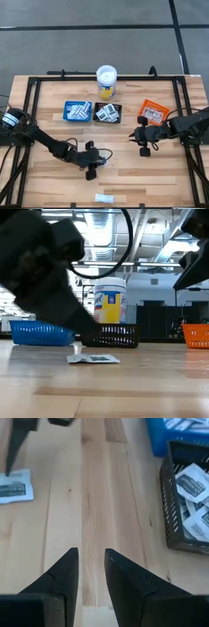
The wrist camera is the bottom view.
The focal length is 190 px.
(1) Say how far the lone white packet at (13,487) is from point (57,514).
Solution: 2.9 in
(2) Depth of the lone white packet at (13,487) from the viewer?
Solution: 9.5 in
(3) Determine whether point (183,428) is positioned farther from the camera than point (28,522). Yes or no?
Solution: yes
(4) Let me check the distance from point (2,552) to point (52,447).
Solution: 7.2 in
